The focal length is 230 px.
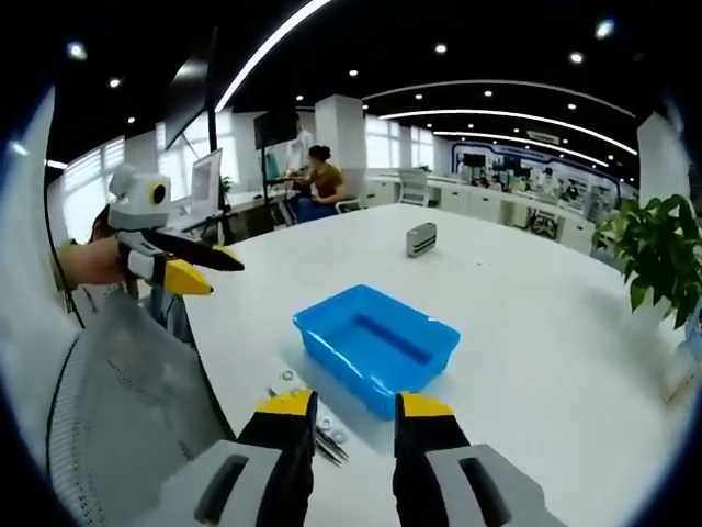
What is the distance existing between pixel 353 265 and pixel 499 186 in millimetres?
5453

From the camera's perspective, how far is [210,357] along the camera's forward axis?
271mm

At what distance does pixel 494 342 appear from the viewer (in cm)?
28.5

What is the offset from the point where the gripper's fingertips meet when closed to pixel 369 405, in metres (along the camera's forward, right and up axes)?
(0.088, 0.011, -0.068)

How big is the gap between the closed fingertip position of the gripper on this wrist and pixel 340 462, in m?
0.110

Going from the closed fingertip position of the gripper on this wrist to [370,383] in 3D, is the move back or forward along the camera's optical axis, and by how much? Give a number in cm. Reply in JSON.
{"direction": "forward", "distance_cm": 6.5}

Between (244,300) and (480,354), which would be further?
(244,300)

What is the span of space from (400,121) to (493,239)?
5.835 meters

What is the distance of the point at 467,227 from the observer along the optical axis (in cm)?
81.7

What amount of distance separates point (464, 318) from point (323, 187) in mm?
1996

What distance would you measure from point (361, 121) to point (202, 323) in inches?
163.25

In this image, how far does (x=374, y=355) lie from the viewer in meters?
0.280

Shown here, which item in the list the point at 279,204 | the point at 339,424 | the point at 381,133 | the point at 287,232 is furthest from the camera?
the point at 381,133

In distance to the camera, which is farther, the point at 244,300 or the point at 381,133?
the point at 381,133

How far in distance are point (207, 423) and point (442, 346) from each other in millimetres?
286

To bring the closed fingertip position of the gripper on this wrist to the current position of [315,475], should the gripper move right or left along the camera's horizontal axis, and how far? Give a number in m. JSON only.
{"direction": "left", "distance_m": 0.038}

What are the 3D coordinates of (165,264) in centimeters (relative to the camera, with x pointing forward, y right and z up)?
(15.1, -16.4, 1.3)

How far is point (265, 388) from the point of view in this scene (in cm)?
23.6

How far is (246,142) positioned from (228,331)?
165.34 inches

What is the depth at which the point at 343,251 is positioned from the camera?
0.601 m

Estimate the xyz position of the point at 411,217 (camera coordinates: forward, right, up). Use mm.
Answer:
(938, 244, 260)

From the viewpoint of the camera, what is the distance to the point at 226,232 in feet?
2.829

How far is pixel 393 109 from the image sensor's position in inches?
166.02

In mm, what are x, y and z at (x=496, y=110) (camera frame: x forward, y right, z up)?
(3097, 2894, 3442)

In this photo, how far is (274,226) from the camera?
233.6 cm

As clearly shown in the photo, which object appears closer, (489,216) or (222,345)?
(222,345)

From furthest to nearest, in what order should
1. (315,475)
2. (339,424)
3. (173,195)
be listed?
(173,195) → (339,424) → (315,475)
